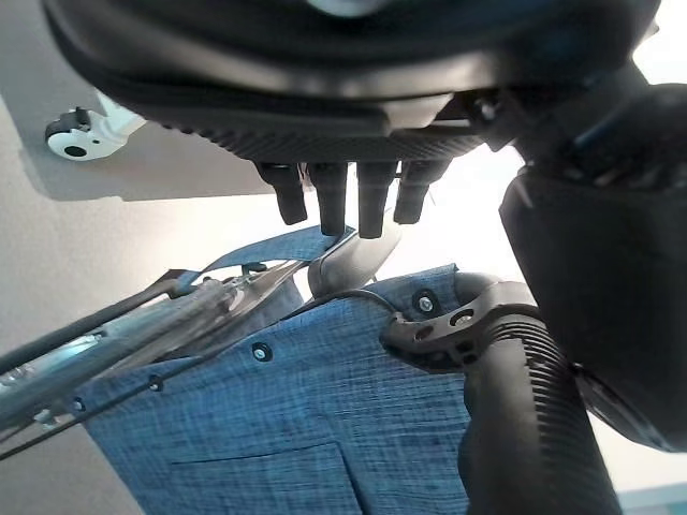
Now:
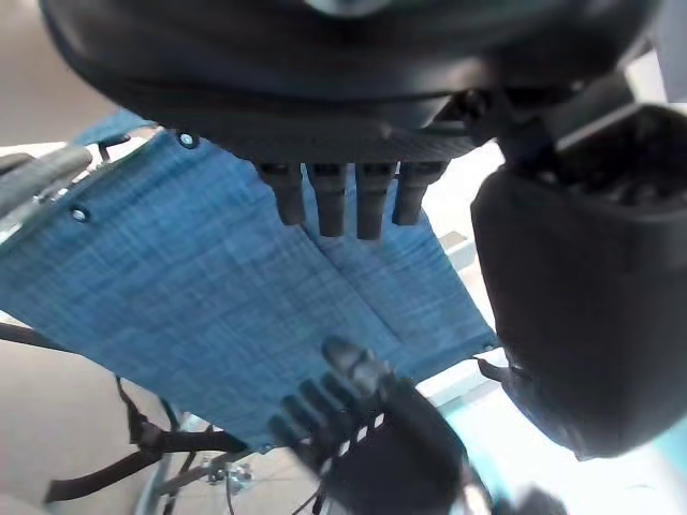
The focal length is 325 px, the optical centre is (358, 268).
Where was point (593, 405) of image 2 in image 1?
on the gripper
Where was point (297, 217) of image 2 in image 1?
on the gripper
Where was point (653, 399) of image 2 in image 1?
on the gripper
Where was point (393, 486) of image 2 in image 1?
out of view
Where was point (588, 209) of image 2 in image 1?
on the gripper
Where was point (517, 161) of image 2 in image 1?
on the gripper
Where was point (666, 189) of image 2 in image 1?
on the gripper
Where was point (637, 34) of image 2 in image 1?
on the gripper
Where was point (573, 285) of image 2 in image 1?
on the gripper
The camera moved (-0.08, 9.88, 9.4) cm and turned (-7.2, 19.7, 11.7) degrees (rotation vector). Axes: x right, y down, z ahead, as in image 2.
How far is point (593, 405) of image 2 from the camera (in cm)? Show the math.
In image 1: it moves with the camera, so can't triangulate
Depth by eye ≈ 7.8 cm
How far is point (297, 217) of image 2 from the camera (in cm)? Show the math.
In image 1: it moves with the camera, so can't triangulate
Depth by eye ≈ 14.3 cm
